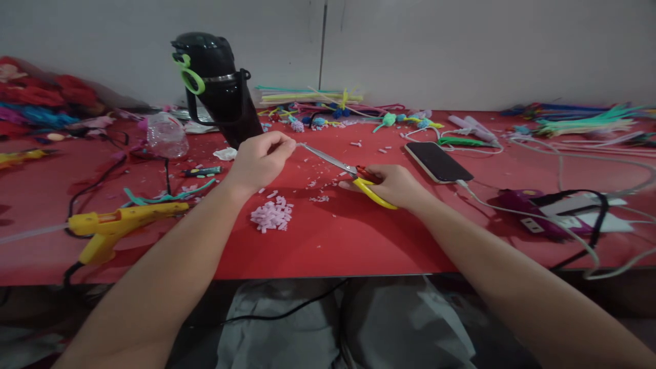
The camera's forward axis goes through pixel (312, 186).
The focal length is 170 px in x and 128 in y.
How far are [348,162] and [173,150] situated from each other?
38.1 centimetres

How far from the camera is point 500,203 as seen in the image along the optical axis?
0.297 meters

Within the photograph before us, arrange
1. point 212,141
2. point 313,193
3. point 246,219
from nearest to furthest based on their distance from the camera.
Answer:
point 246,219 < point 313,193 < point 212,141

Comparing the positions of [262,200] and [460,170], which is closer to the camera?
[262,200]

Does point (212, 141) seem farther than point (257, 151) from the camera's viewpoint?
Yes

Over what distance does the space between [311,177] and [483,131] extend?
50.0cm

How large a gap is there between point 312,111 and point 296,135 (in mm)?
141

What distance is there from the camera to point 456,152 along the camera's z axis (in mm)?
414

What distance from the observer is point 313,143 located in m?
0.419

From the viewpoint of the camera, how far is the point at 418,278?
29.9 centimetres

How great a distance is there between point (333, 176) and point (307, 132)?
0.213m

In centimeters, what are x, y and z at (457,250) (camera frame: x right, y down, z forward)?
(18.4, 10.7, 21.0)

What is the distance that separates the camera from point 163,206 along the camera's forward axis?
236mm

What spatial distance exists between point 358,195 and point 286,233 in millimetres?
152

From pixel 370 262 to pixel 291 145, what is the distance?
9.36 inches

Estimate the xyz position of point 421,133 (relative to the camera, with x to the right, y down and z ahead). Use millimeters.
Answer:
(304, -196, 464)

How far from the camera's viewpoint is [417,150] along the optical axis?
38.5 centimetres

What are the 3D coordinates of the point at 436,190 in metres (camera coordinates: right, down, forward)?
(0.241, 0.009, 0.323)

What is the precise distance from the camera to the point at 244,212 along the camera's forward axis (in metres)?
0.280

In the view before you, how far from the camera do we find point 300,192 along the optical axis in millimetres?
308

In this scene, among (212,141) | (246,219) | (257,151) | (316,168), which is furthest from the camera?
(212,141)

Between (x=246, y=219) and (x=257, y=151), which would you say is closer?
(x=257, y=151)

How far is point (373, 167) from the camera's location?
0.276 metres
